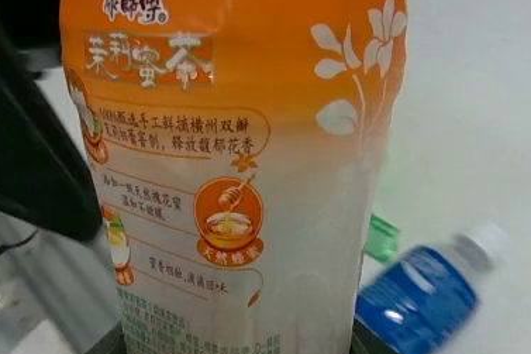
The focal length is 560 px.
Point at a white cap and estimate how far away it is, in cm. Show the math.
Position in the image: (488, 239)
Opposite edges: (474, 227), (502, 257)
Apparent size = √((502 - 474)² + (257 - 227)²) = 41 px
Actual size ≈ 3.0 cm
Depth = focal length × actual size / apparent size = 560 × 3.0 / 41 = 41.0 cm
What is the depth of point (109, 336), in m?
0.128
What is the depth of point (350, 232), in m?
0.101
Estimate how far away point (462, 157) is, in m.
0.454
